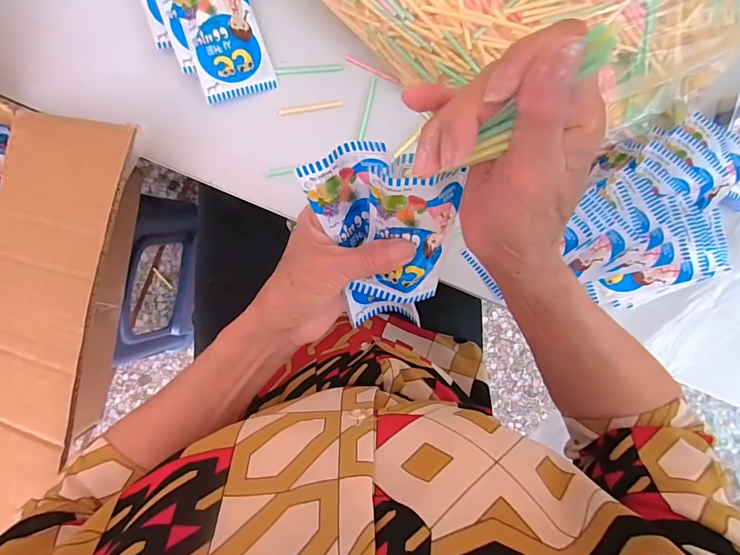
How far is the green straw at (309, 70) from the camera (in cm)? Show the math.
Edges: (275, 72), (343, 68)
True span ≈ 6.4 cm
Span in the image = √((343 − 275)² + (72 − 68)²) = 68 px
Focal length ≈ 410 px
Distance from the camera = focal length × true span ÷ span in the image = 410 × 6.4 ÷ 68 = 38.6 cm
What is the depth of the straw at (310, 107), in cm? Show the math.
Edges: (278, 113), (343, 103)
True span ≈ 6.2 cm
Span in the image = √((343 − 278)² + (113 − 103)²) = 66 px
Distance from the camera = focal length × true span ÷ span in the image = 410 × 6.2 ÷ 66 = 38.5 cm
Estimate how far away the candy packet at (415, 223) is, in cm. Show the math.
Edges: (417, 178), (395, 301)
True span ≈ 7.7 cm
Span in the image = √((417 − 395)² + (301 − 178)²) = 125 px
Distance from the camera = focal length × true span ÷ span in the image = 410 × 7.7 ÷ 125 = 25.3 cm
